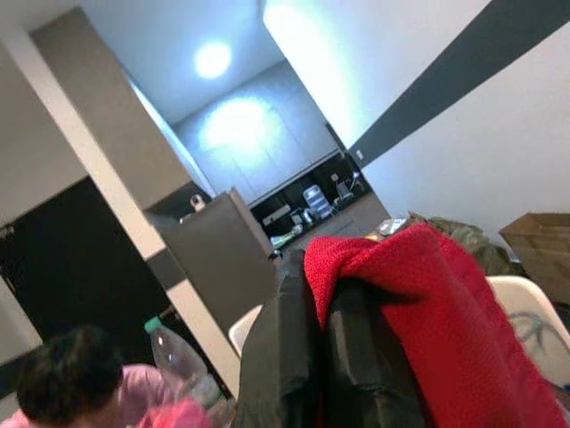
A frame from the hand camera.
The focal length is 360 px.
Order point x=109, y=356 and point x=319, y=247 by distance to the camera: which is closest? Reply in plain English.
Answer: That would be point x=319, y=247.
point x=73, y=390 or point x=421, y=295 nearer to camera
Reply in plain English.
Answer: Should be point x=421, y=295.
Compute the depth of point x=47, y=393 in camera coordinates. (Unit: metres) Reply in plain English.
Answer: 0.841 m from the camera.
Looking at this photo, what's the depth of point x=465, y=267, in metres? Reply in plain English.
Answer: Close to 0.097 m.
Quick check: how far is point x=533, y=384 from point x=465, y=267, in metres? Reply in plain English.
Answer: Roughly 0.037 m.
